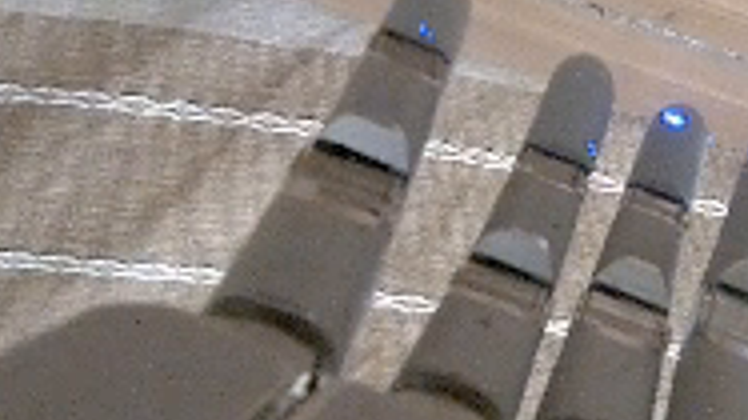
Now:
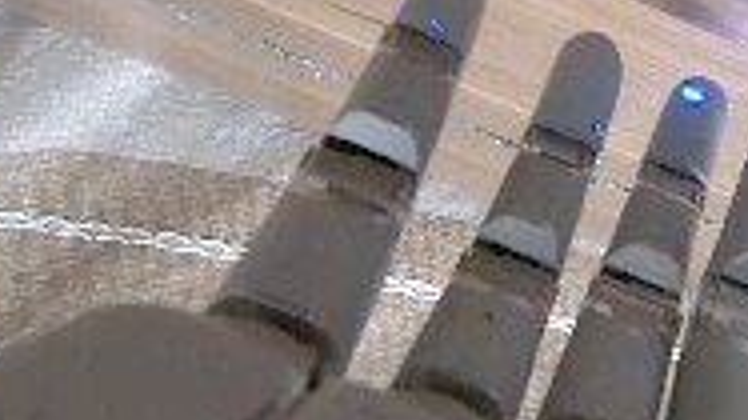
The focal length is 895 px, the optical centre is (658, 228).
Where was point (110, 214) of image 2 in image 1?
[21, 74]
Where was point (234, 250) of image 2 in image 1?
[157, 105]
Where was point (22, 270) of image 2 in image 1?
out of view
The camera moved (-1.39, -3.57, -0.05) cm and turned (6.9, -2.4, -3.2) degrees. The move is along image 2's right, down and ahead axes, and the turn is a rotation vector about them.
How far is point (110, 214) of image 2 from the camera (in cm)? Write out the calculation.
In image 1: (21, 74)
Lens distortion: small, but non-square pixels can throw off triangulation
Depth ≈ 63.8 cm
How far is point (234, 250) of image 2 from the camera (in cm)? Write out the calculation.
In image 1: (157, 105)
Lens distortion: small, but non-square pixels can throw off triangulation
Depth ≈ 64.4 cm
